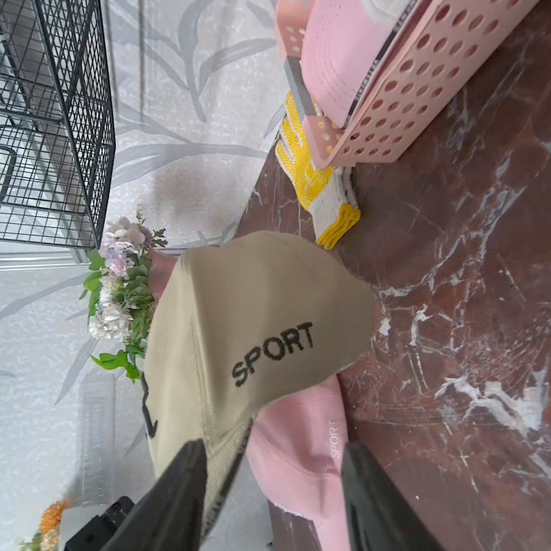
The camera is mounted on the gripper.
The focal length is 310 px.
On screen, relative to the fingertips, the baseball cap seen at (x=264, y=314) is higher.
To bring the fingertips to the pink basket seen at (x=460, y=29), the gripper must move 11.6 cm right, 13.1 cm up and 17.4 cm forward.
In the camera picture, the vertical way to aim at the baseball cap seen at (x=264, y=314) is up.
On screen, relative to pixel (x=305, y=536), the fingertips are higher.
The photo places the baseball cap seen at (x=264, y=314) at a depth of 13.2 cm.
